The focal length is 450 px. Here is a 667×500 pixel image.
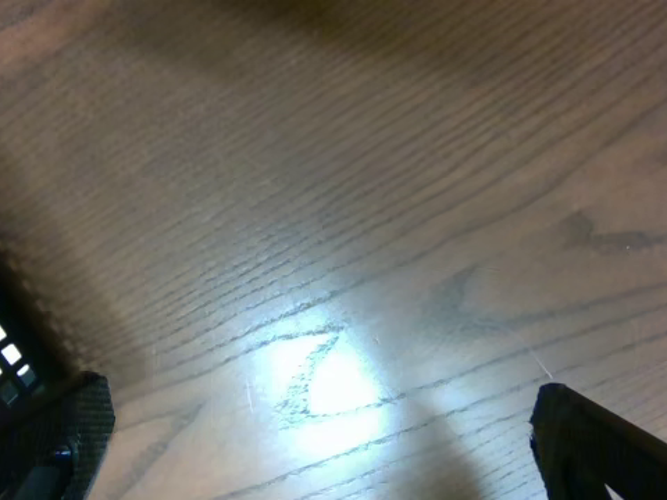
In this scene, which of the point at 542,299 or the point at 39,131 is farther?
the point at 542,299

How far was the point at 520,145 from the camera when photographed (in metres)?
0.210

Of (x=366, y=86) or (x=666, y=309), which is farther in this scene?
(x=666, y=309)

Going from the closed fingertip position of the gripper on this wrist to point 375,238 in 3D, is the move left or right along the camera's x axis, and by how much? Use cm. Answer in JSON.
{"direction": "right", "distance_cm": 2.4}

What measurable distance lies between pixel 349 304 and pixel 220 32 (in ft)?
0.457

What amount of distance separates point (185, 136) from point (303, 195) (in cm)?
6.0

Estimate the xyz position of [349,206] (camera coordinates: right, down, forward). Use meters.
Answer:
(0.007, -0.021, 0.215)

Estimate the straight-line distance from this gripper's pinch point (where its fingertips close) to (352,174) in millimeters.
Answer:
136

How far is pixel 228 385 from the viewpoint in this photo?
0.239 metres

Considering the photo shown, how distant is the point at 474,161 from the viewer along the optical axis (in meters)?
0.211

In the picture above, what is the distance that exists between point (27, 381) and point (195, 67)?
164mm

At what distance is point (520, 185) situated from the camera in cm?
21.5

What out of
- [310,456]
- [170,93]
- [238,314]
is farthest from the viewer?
[310,456]

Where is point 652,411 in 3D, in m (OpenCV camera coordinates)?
(0.174, 0.089, 0.251)

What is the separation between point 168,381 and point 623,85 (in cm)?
26.3

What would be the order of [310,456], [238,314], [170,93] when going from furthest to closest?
[310,456], [238,314], [170,93]

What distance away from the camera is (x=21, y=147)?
0.202 m

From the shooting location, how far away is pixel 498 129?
207mm

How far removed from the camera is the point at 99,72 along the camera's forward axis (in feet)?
0.639

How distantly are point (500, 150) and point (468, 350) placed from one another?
0.102 meters

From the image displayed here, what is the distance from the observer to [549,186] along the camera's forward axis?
215 mm

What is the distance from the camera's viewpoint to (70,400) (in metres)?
0.081

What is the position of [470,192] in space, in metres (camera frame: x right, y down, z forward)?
(0.064, -0.027, 0.215)

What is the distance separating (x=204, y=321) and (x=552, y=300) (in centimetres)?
17.7

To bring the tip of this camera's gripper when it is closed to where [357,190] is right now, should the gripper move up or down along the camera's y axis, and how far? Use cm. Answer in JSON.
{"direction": "up", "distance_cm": 6.2}

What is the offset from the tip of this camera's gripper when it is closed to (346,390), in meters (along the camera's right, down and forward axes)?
(0.010, 0.041, 0.147)
